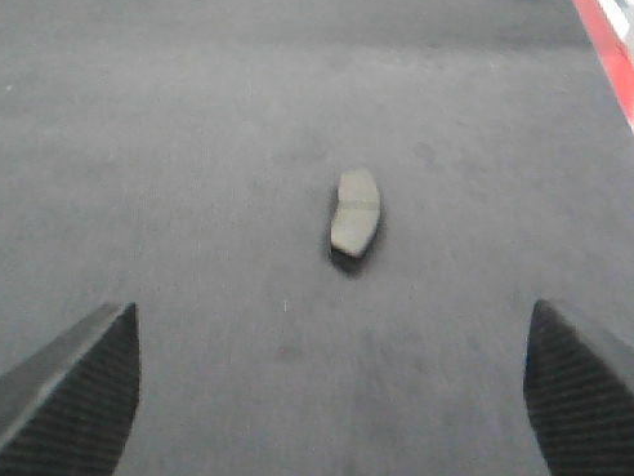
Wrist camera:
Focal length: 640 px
how about point [498, 459], is it farther than 160 millimetres from the camera
Reply YES or NO.
Answer: YES
how about point [563, 14], is it farther than 500 millimetres from the camera
Reply YES or NO.
Answer: YES
how about point [594, 79], is it farther than 1200 millimetres from the camera
Reply YES or NO.
Answer: NO
how about point [396, 412], is it farther than 200 millimetres from the camera
Reply YES or NO.
Answer: YES
how about point [57, 12], is it farther than 500 millimetres from the camera
Reply YES or NO.
Answer: YES
